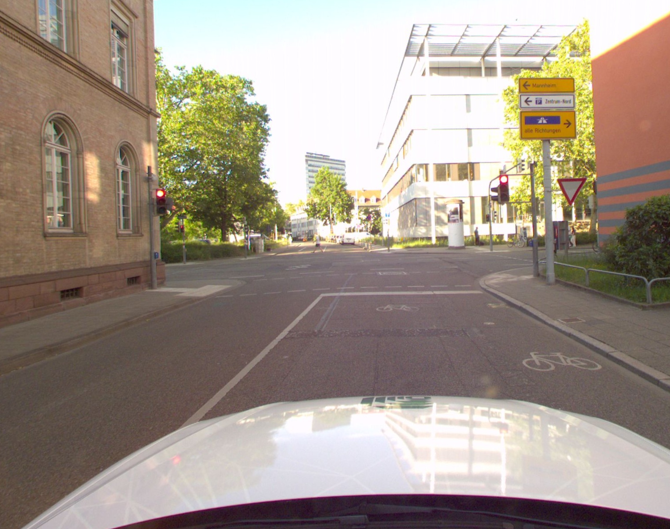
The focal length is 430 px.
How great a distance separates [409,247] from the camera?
4035cm

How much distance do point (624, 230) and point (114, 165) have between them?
13548 millimetres

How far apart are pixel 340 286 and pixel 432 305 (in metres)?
4.19

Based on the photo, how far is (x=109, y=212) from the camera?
12.9m

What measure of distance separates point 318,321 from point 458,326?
2.50 m

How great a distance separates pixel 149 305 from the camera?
37.2ft

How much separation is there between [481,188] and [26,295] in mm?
43248

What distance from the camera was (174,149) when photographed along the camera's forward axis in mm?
30955

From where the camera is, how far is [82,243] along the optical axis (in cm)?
1163

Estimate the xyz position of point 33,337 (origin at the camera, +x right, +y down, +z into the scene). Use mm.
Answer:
(-4931, 1172, 8050)

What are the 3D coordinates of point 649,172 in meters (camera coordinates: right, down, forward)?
(10.39, -2.97, 12.70)

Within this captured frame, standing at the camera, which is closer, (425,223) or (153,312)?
(153,312)

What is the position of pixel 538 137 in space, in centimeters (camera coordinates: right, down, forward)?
(530, -323, 1031)

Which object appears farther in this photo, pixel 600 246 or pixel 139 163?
pixel 139 163

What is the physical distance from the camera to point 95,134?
12316mm

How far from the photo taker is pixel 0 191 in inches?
358

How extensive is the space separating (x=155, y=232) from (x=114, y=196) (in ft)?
8.48

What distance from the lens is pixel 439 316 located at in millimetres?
7932

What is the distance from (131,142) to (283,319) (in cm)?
917

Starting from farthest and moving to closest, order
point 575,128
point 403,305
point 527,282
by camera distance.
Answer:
1. point 527,282
2. point 575,128
3. point 403,305

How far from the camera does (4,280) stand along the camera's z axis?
30.1 feet

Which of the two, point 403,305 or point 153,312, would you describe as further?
point 153,312

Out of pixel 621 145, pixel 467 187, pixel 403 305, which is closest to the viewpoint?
pixel 403 305
